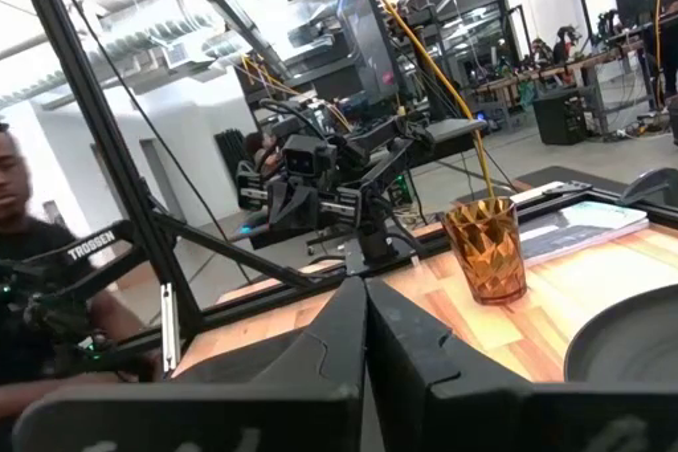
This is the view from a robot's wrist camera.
Query: If the cup slid straight away from the gripper, which way would it move across this image, right or left?
Result: Right.
Query: To protect a centred gripper from the cup, on which side should a bumper pad go, left or right?
Result: Right.
